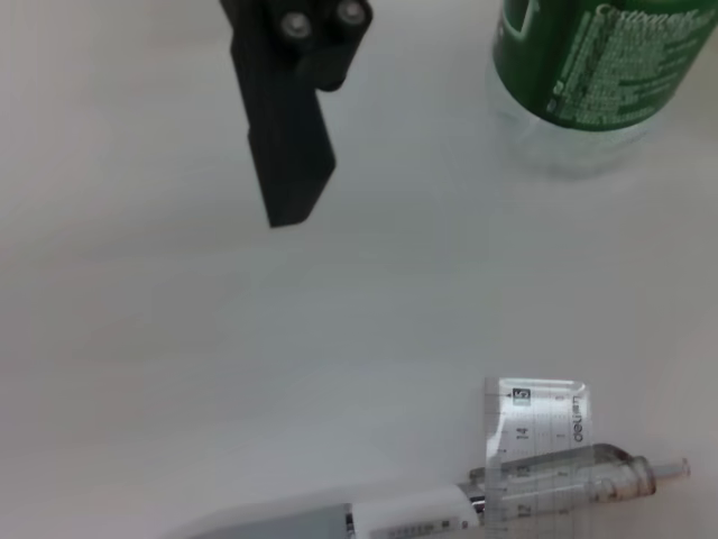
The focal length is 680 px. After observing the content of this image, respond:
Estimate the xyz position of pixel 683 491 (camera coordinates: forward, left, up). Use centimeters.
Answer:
(19.1, -8.9, -6.1)

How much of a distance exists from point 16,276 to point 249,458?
9.7 cm

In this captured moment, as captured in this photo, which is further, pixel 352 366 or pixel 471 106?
pixel 471 106

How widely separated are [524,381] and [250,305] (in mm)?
87

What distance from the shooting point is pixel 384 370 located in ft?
0.68

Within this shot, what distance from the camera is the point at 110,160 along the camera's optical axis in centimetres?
23.6

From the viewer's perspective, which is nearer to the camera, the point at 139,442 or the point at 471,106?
the point at 139,442

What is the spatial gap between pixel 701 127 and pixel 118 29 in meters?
0.21

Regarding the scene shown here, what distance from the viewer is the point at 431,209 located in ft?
0.74

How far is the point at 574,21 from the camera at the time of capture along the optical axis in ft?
0.56

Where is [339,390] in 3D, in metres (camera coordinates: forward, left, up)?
(0.203, 0.008, -0.036)

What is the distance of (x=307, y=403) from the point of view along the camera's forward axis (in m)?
0.20

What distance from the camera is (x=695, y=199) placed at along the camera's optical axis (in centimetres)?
22.8

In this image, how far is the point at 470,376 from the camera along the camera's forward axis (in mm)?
205

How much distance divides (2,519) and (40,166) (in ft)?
0.38

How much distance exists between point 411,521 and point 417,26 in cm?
17.5

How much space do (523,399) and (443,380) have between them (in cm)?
2.4

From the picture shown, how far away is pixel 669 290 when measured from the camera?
0.21 m

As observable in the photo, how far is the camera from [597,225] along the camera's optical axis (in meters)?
0.22

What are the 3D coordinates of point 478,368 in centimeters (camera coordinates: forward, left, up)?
(20.6, -3.4, -3.0)
